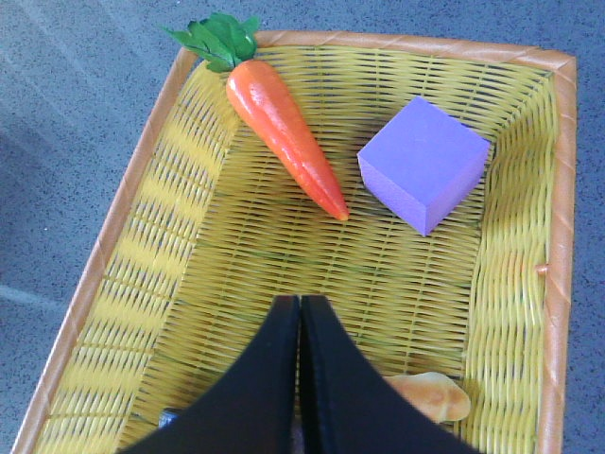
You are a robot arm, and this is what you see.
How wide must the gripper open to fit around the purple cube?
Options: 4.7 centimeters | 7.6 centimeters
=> 7.6 centimeters
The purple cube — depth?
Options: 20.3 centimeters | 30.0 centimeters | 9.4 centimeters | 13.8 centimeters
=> 30.0 centimeters
